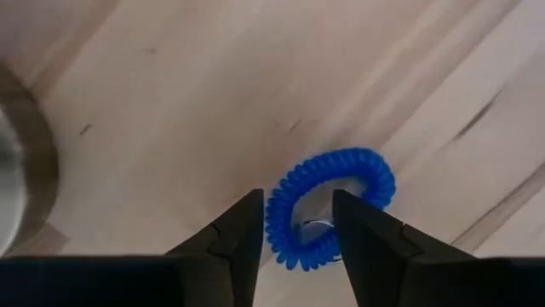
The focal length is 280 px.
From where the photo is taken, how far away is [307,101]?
114mm

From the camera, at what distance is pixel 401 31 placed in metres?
0.111

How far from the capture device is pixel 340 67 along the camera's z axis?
112mm

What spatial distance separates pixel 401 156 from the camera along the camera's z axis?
0.120 metres

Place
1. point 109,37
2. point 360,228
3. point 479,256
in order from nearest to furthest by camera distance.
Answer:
point 360,228, point 109,37, point 479,256

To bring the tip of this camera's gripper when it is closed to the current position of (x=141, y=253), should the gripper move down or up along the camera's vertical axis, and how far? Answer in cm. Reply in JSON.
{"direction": "down", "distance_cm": 2.4}

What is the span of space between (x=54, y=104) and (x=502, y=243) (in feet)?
0.679

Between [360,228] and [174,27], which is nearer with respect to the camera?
[360,228]

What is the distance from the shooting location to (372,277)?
0.237ft

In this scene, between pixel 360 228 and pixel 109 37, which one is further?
pixel 109 37

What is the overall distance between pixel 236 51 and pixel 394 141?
0.076 meters

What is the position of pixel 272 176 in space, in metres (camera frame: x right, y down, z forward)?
(-0.001, 0.009, 0.119)

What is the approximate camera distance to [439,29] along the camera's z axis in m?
0.111

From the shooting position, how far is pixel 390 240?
0.064 metres

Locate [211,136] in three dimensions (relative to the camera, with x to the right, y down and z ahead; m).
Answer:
(-0.026, -0.008, 0.115)

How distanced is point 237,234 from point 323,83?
72 millimetres

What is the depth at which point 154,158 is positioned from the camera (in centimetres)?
11.5

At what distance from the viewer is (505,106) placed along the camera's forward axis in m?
0.118

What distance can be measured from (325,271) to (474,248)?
0.071 m

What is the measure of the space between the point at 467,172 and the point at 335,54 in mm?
79

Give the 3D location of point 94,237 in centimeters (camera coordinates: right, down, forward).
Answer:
(-7.9, 3.6, 12.0)

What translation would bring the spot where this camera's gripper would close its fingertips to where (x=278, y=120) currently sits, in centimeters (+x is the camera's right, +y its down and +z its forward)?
(-0.9, -3.4, 0.5)

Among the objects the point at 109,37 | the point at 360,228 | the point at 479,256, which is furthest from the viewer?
the point at 479,256

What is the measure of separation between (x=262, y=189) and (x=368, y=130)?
2.02 inches

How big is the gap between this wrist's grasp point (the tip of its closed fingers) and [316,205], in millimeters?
14

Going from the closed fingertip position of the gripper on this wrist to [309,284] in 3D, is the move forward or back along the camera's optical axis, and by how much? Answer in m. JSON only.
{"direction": "forward", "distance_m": 0.019}

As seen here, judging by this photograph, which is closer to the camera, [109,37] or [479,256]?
[109,37]
